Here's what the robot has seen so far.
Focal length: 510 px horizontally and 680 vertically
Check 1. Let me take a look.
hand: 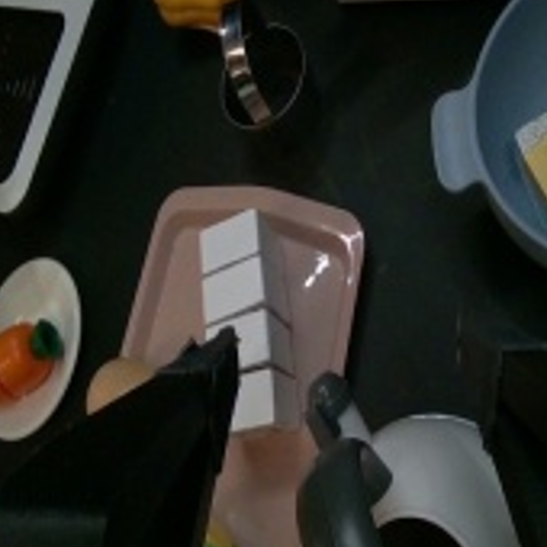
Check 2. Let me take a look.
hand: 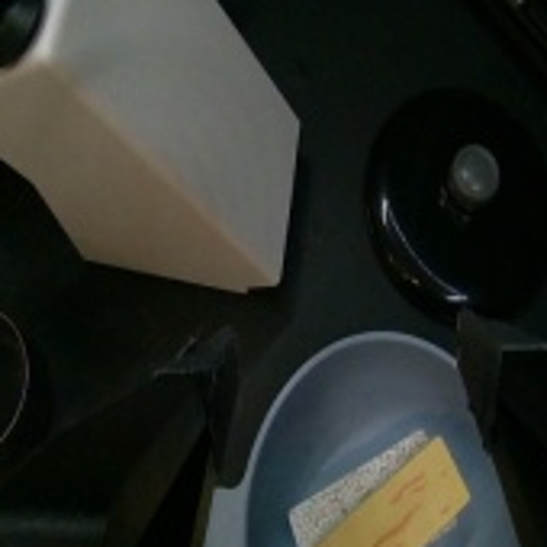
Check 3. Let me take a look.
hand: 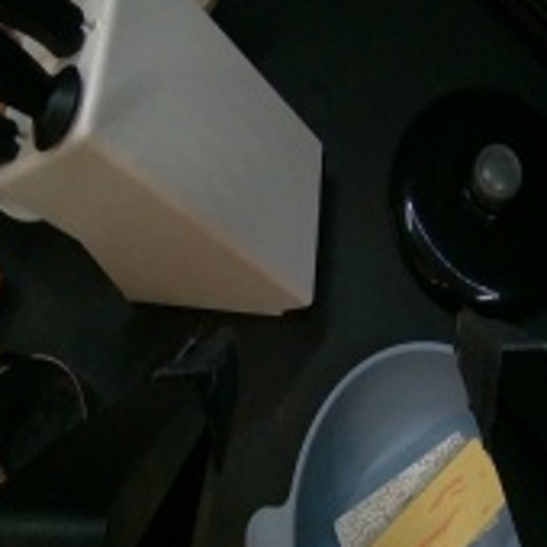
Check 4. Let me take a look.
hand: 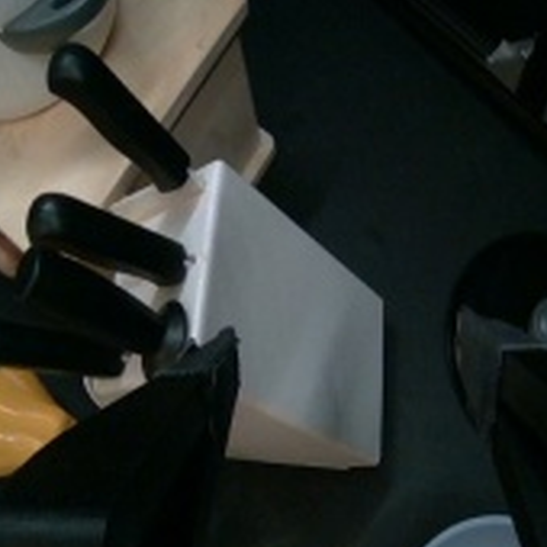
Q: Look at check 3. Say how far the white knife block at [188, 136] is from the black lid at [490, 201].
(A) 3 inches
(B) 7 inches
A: (B)
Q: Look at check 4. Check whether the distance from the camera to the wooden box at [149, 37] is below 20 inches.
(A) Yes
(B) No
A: (A)
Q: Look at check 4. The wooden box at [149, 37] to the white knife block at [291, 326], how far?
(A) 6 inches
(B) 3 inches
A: (A)
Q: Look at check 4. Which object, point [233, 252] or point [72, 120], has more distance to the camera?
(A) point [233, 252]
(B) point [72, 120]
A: (B)
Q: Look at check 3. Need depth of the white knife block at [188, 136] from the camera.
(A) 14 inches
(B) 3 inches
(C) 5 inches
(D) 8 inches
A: (D)
